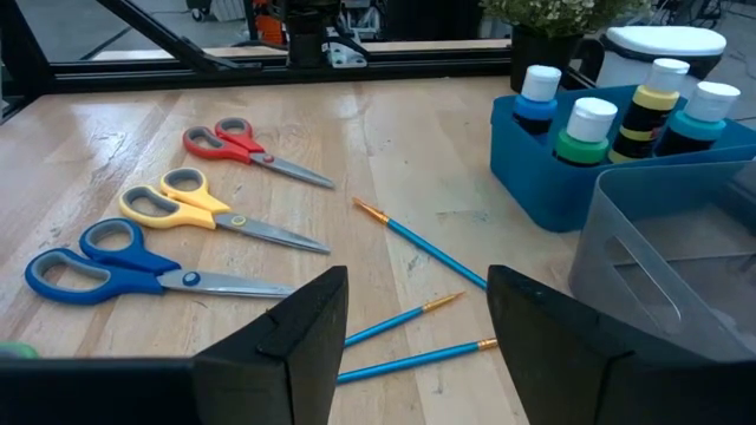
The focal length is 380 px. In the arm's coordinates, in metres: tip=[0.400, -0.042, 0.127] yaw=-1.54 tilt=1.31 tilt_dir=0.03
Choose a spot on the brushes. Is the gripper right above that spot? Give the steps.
Brushes: at (424, 244)
Where the gripper would land: below the image
Offset right in the image ≈ 0.023 m
Offset up in the image ≈ 0.146 m
Image right, in the arm's axes = (cos(yaw), sin(yaw)) = (cos(-1.54), sin(-1.54)) = (0.031, -1.000)
Image up, in the arm's axes = (-sin(yaw), cos(yaw)) = (1.000, 0.031)
Move = offset right · image right + offset up · image up = 0.023 · (0.031, -1.000) + 0.146 · (1.000, 0.031) = (0.147, -0.018) m
New position = tip + move = (0.400, -0.042) + (0.147, -0.018) = (0.547, -0.060) m
Distance to move = √(0.147² + (-0.018)²) = 0.148 m
Lined up (within 0.02 m)? 0.148 ≥ 0.02, so no
